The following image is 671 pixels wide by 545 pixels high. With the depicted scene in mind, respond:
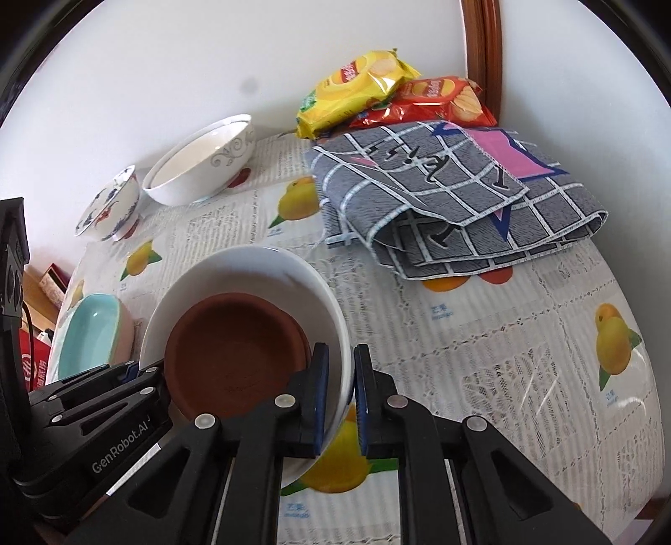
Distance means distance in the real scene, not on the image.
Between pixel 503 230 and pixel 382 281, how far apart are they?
0.111 metres

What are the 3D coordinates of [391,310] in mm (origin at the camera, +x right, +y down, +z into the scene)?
(36, 18, 184)

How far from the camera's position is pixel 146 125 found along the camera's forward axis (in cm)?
31.9

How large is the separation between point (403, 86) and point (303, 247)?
0.937ft

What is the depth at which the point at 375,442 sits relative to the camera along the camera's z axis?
0.064 meters

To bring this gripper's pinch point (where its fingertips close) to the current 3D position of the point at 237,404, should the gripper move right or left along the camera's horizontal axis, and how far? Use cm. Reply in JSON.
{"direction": "left", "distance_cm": 5.1}

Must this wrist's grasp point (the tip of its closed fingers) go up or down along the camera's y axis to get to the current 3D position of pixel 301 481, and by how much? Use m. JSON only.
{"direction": "down", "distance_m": 0.089}

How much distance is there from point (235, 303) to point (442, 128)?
10.04 inches

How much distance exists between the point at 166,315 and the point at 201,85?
43.6 centimetres

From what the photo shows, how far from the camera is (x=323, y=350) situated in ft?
0.348

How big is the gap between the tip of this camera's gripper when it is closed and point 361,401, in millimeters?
47

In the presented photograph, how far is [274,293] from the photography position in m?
0.137

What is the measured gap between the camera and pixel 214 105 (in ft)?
1.119

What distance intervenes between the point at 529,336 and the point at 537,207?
0.376ft

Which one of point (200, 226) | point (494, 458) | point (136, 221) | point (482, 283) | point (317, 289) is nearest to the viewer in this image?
point (494, 458)

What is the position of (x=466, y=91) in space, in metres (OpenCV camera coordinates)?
(0.159, -0.248, 0.230)

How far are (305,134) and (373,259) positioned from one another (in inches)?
9.21

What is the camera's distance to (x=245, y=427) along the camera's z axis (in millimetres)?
63

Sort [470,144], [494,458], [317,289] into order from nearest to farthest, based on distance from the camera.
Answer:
[494,458] < [317,289] < [470,144]

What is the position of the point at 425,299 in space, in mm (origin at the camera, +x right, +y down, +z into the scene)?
(62, 10, 183)

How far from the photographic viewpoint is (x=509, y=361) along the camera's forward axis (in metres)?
0.144

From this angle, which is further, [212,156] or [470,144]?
[212,156]

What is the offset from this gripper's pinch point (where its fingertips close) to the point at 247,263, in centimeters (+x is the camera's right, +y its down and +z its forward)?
(-5.2, -4.8, 0.5)

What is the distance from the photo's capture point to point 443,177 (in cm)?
20.7

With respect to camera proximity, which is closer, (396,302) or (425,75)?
(396,302)

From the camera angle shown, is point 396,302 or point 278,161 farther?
point 278,161

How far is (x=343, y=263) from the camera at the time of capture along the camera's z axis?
0.699ft
